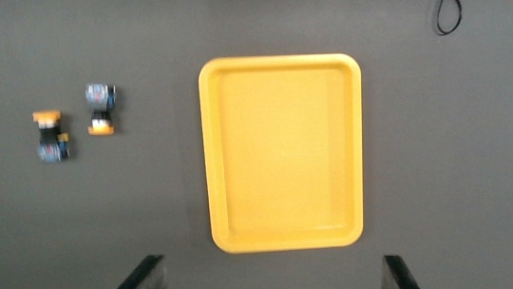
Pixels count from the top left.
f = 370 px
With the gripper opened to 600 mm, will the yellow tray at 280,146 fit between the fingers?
yep
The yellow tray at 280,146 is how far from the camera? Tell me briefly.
Seen from the camera, the yellow tray at 280,146 lies at a depth of 64.8 cm.
